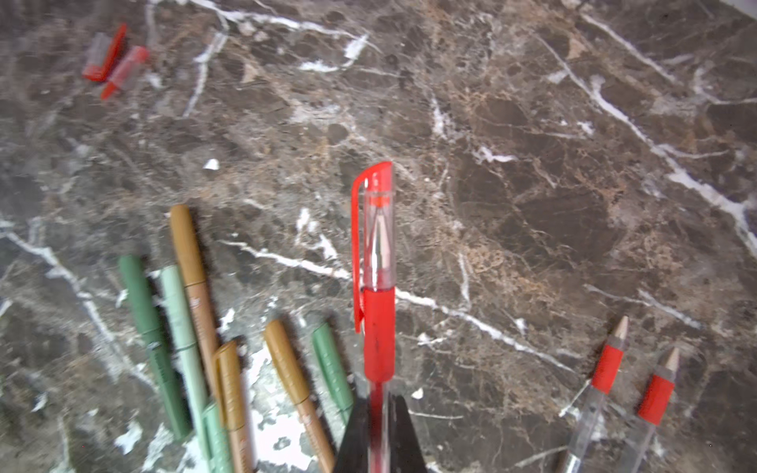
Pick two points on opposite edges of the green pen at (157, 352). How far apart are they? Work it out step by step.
Physical span ≈ 13.7 cm
Opposite edges: (126, 255), (184, 437)
Span in the image = √((184 - 126)² + (437 - 255)²) = 191 px
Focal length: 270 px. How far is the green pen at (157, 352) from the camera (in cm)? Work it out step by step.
Depth = focal length × physical span / span in the image = 270 × 13.7 / 191 = 19.4 cm
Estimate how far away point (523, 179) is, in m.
0.199
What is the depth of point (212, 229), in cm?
21.1
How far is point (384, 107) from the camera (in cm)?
20.6
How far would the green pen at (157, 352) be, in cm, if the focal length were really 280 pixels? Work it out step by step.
Depth = focal length × physical span / span in the image = 280 × 13.7 / 191 = 20.1 cm
